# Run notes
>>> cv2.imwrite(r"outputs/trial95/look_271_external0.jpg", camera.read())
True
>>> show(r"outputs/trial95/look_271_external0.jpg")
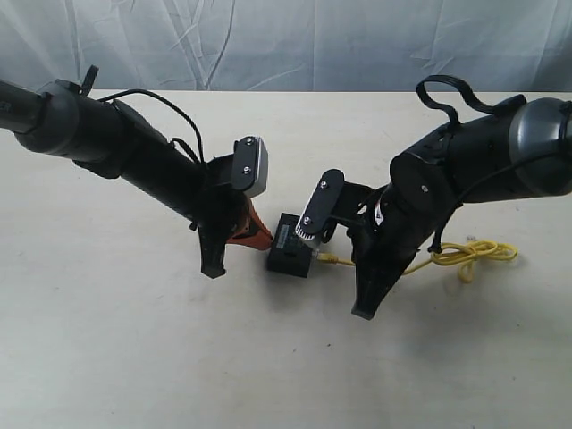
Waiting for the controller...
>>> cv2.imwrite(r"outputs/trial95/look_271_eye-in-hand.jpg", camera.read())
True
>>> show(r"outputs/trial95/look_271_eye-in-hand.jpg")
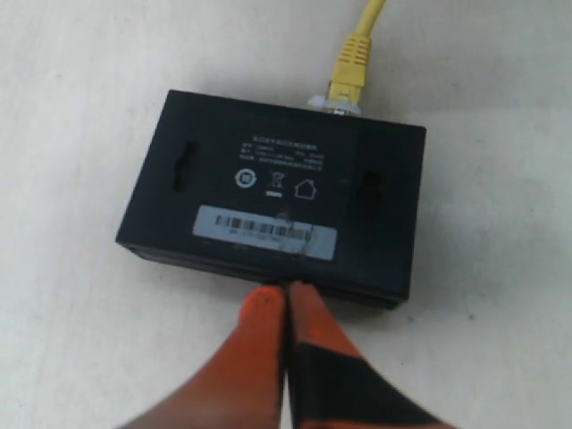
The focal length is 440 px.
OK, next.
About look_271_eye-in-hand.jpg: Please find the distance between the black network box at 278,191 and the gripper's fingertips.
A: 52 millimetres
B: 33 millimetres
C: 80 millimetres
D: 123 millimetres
B

